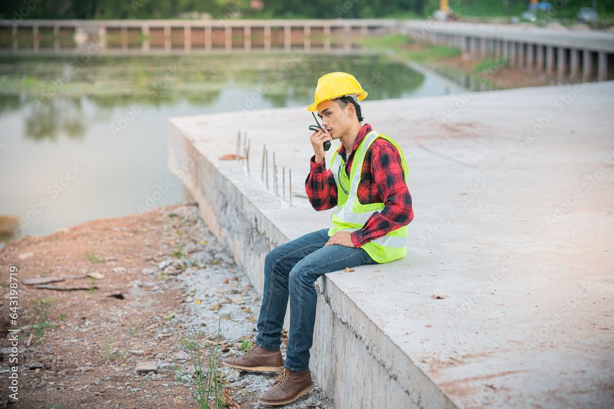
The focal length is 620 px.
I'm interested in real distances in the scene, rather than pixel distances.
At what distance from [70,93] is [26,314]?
16.1 m

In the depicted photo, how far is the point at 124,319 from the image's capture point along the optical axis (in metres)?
4.98

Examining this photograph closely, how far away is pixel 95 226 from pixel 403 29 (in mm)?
46246

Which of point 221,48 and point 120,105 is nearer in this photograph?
point 120,105

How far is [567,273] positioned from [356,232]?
46.6 inches

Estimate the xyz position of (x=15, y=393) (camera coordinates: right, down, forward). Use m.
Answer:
(-1.76, 1.14, 3.75)

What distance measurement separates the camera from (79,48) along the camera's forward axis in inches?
1703

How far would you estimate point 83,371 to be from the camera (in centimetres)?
407

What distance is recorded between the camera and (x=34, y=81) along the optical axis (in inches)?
870

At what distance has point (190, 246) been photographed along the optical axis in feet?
22.1

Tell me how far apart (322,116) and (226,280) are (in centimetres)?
261

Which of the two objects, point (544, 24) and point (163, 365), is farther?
point (544, 24)

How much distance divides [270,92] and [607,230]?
15568 millimetres

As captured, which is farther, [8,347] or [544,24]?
[544,24]

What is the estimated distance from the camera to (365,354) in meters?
2.99

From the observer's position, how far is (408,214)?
3117mm

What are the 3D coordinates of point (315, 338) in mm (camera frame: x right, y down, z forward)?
(50, 801, 3721)

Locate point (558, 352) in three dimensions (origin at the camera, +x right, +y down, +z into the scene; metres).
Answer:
(1.03, 0.61, 2.55)

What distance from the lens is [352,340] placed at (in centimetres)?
315

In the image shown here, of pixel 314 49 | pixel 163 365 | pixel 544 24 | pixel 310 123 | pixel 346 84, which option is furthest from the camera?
pixel 314 49

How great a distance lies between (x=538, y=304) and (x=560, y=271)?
52 cm

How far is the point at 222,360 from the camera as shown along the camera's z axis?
406cm

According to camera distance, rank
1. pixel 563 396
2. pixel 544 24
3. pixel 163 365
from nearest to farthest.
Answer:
pixel 563 396
pixel 163 365
pixel 544 24
